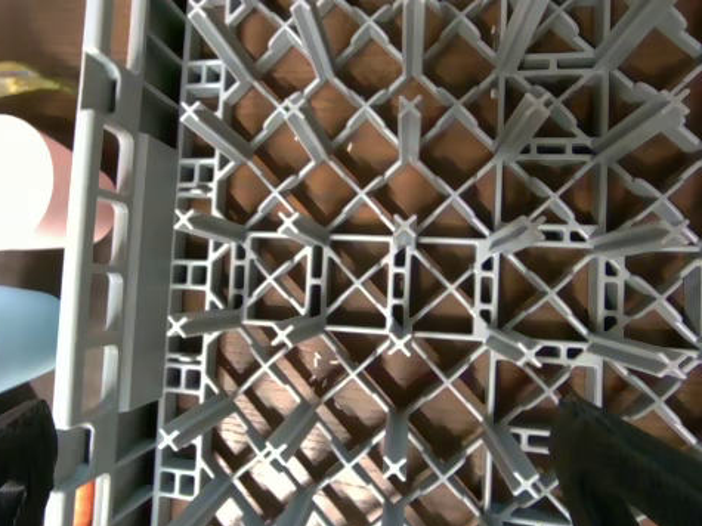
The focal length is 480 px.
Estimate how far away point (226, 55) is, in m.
0.279
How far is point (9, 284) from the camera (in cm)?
35.5
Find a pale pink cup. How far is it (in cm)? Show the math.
Position in the image: (5, 164)
Edges: (2, 115), (2, 250)
Span in pixels = 250 - 115 = 135 px
Physical span ~ 7.5 cm
Depth = focal length * physical span / span in pixels = 480 * 7.5 / 135 = 26.7 cm
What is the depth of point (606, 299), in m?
0.266
